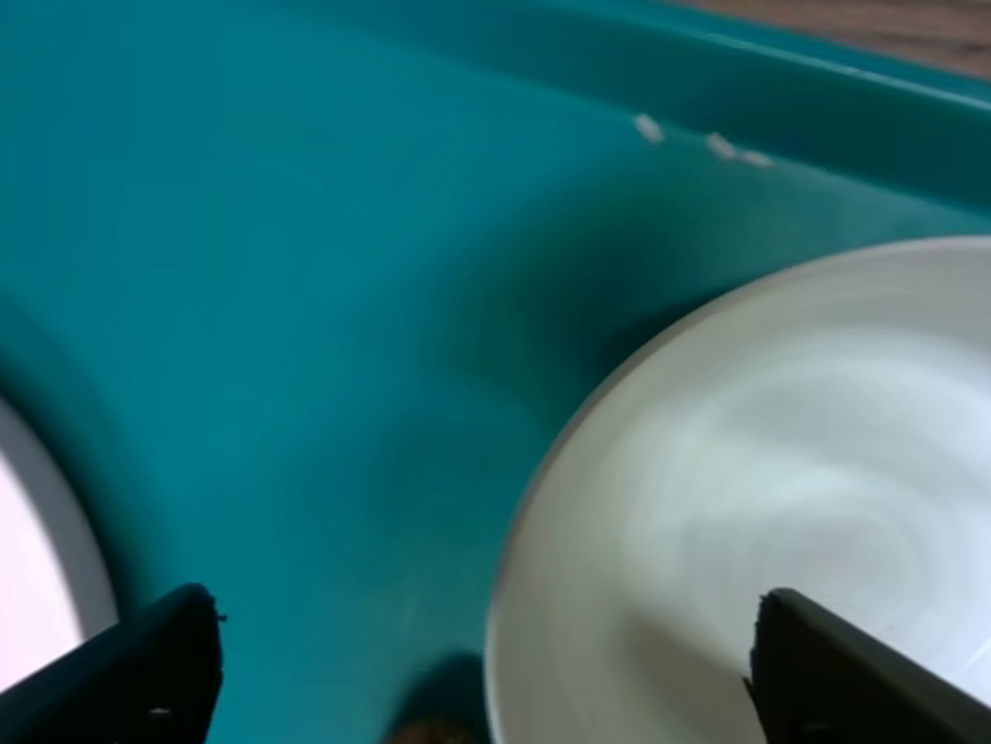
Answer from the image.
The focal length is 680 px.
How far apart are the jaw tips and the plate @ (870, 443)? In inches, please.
approx 3.3 inches
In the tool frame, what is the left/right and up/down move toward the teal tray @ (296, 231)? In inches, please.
Go 1.7 inches to the left and 1.5 inches up.
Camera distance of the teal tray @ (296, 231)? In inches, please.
I'd say 6.0 inches.
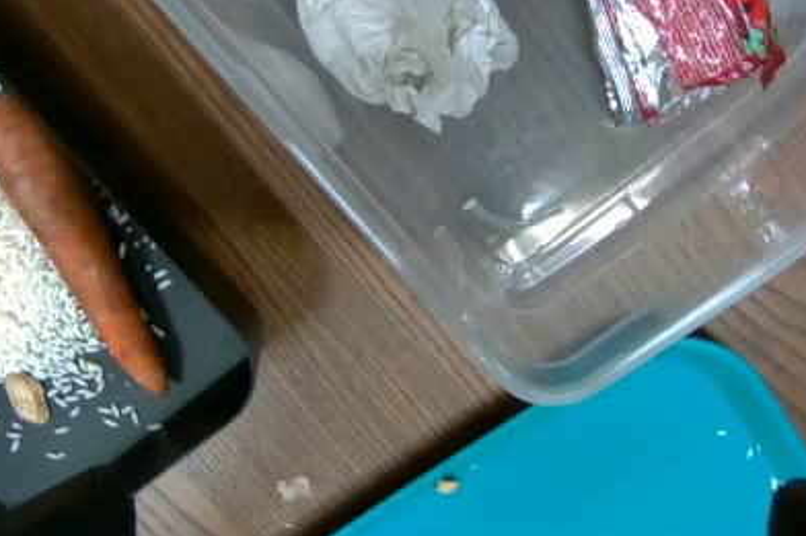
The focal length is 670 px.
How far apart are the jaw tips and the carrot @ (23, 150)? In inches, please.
approx 8.5 inches
